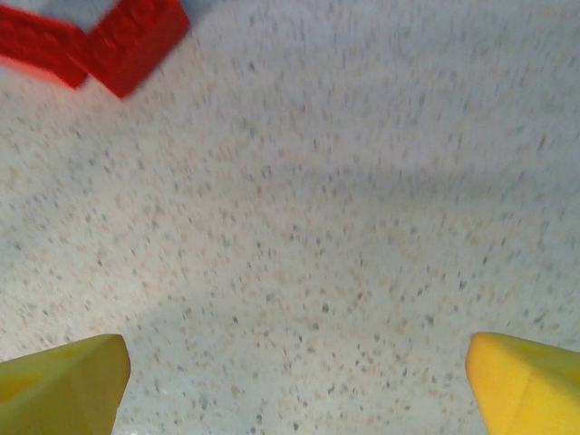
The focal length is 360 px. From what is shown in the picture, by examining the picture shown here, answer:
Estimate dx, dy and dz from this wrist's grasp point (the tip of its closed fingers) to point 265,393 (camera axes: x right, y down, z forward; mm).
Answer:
(-14, 50, 81)

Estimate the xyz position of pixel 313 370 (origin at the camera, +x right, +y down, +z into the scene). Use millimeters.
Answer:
(11, 73, 173)

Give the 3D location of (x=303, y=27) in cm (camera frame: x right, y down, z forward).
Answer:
(0.7, -11.5, 20.9)

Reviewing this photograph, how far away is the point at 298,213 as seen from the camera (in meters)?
0.19

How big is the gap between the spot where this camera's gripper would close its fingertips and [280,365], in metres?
0.09

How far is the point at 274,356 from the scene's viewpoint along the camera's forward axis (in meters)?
0.18

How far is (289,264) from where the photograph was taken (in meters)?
0.18

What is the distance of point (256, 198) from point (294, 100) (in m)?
0.06

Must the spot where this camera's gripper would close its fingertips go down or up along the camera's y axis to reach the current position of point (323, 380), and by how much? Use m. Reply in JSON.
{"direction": "down", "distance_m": 0.043}

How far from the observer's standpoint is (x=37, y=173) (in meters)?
0.21

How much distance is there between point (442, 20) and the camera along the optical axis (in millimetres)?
199

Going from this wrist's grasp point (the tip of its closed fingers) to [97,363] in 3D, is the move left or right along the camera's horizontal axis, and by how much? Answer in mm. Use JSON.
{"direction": "left", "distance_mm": 46}

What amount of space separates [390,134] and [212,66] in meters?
0.11

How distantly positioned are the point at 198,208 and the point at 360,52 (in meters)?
0.13

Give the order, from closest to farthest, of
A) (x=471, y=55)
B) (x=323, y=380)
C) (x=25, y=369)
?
(x=25, y=369) → (x=323, y=380) → (x=471, y=55)

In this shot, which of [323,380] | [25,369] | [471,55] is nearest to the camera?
[25,369]

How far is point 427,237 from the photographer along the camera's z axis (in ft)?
0.58

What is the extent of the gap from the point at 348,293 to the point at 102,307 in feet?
0.44

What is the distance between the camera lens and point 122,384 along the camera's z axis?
9.1 centimetres

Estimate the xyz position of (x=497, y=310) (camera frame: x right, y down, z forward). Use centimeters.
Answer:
(9.8, 4.3, 16.8)

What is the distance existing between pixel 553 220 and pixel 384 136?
0.302ft

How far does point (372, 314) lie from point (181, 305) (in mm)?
99

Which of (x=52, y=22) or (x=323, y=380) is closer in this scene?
(x=323, y=380)

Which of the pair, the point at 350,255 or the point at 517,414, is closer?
the point at 517,414

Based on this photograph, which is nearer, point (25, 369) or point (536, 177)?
point (25, 369)

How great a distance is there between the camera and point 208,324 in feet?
0.60

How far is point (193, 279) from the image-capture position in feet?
0.62
